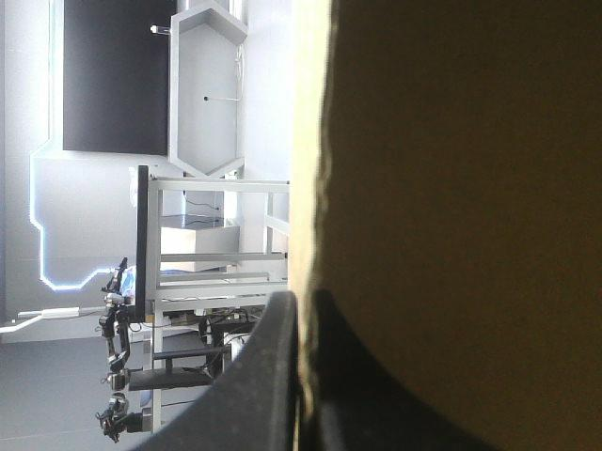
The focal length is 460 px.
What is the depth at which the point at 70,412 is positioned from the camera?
3397 millimetres

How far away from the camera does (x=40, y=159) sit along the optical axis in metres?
4.107

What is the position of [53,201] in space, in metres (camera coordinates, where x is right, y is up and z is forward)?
(-2.161, 0.005, 4.161)

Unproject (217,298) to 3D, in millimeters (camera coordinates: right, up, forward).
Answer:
(-416, -506, 2444)

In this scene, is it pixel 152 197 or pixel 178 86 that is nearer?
pixel 152 197

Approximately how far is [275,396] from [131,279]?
2431 mm

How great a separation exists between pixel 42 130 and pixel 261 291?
9.129 feet

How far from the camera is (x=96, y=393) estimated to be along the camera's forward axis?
3637mm

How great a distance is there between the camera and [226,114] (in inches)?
176.40

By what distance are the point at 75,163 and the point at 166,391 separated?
7.846ft

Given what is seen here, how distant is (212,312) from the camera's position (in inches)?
107.34

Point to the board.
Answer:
(451, 188)

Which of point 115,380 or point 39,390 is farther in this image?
point 39,390

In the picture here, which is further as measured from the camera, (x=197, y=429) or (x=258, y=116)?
(x=258, y=116)

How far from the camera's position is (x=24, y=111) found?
13.286 feet

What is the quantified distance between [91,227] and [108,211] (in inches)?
8.03

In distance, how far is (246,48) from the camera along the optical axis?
4.216 metres

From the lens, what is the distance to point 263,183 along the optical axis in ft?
8.543
